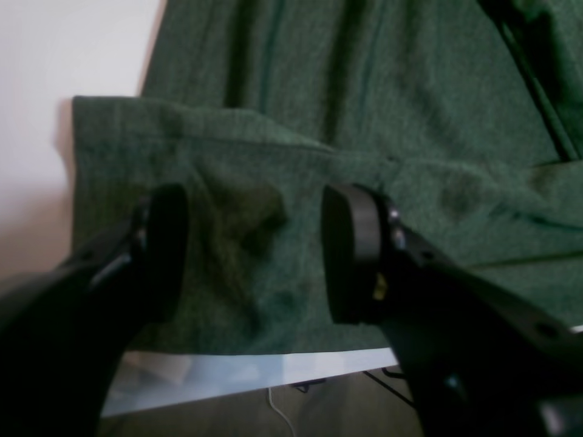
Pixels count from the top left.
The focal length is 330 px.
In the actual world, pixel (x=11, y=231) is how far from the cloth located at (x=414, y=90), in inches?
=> The distance is about 6.7 in.
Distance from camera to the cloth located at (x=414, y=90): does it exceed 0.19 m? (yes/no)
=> no
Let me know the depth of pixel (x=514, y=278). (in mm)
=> Roughly 168 mm from the viewpoint.
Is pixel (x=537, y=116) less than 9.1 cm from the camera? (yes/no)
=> no
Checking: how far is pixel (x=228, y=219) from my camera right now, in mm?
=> I'd say 125 mm.
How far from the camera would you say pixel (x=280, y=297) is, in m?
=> Somewhere near 0.135 m.
